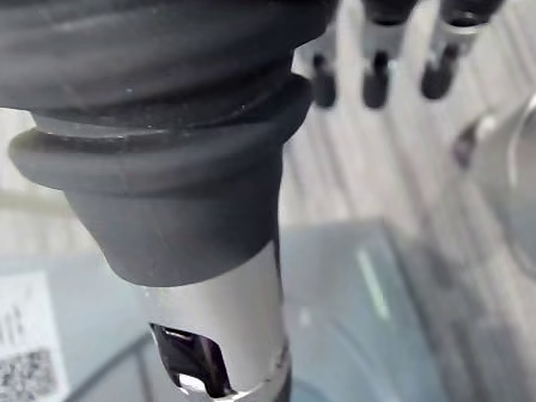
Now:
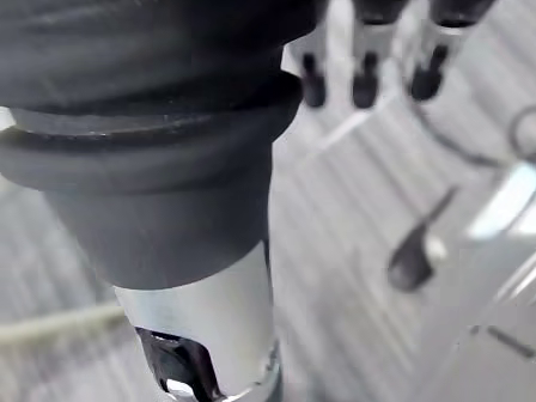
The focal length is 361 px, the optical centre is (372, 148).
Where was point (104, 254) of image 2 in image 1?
on the gripper
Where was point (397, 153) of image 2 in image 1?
out of view
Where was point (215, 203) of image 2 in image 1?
on the gripper
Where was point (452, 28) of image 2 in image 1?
on the gripper
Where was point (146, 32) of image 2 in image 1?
on the gripper
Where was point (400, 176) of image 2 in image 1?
out of view
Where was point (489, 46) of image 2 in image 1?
out of view
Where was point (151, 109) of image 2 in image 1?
on the gripper
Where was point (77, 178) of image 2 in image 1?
on the gripper
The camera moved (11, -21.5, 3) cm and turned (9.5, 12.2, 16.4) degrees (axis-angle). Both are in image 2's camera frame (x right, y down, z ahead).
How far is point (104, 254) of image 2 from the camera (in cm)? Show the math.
Same point in image 1: it moves with the camera, so can't triangulate
Depth ≈ 5.9 cm
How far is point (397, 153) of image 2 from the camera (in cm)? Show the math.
Same point in image 1: out of view, so can't triangulate
Depth ≈ 62.0 cm
